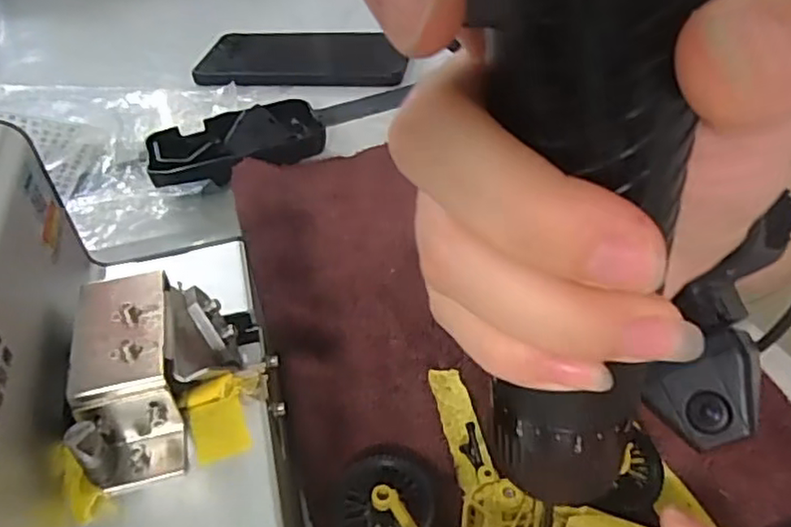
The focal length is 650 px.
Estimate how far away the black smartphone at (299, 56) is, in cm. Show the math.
Edges: (197, 63), (408, 62)
True size parallel to the image plane ≈ 17.1 cm
Apparent size = sqrt((408 - 197)^2 + (63 - 62)^2) = 211 px
Depth = focal length * true size / apparent size = 650 * 17.1 / 211 = 52.7 cm
